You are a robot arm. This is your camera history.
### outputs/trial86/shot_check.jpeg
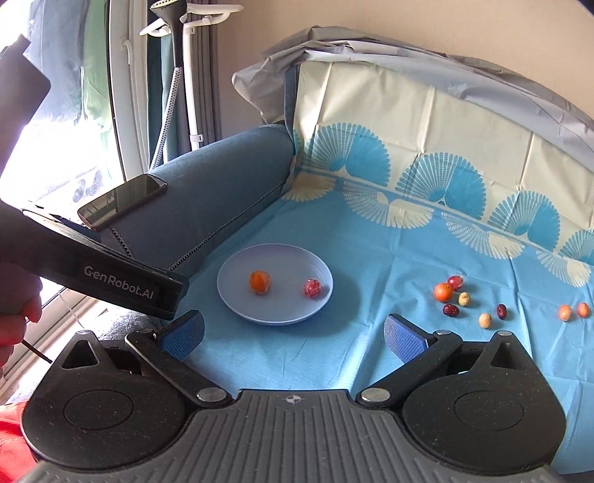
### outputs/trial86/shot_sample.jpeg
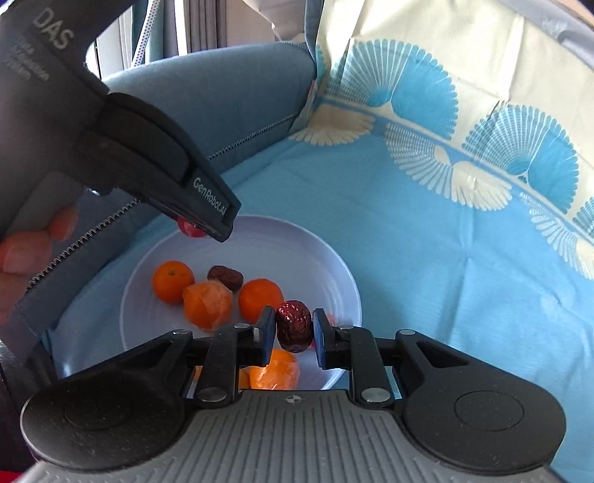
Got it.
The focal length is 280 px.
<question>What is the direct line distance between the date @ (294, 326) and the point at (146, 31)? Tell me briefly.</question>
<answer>roughly 732 mm</answer>
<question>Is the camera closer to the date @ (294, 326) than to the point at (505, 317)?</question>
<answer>Yes.</answer>
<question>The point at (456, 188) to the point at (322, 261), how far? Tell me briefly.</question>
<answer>Roughly 304 mm in a straight line.</answer>
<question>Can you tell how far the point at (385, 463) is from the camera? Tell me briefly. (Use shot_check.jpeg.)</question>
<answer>36 mm or so.</answer>
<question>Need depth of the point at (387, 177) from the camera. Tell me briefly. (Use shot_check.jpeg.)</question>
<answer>About 754 mm.</answer>
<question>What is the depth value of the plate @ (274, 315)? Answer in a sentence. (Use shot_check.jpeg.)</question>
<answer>It's roughly 430 mm from the lens.</answer>
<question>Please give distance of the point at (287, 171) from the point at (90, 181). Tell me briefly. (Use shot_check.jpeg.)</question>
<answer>Around 1950 mm, point to point.</answer>
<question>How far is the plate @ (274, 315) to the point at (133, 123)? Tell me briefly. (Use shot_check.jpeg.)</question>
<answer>Close to 1098 mm.</answer>
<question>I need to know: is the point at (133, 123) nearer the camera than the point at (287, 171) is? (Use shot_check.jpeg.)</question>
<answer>No.</answer>
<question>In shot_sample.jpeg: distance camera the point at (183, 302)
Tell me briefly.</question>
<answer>Looks like 227 mm.</answer>
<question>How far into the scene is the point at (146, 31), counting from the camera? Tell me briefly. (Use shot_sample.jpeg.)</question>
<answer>Roughly 440 mm from the viewpoint.</answer>
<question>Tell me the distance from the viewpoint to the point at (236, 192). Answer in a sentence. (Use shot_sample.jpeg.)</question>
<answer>I'd estimate 342 mm.</answer>
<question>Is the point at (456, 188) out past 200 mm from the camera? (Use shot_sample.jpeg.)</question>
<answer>Yes.</answer>
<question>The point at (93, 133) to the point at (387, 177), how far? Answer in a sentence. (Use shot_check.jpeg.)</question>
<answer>I get 1584 mm.</answer>
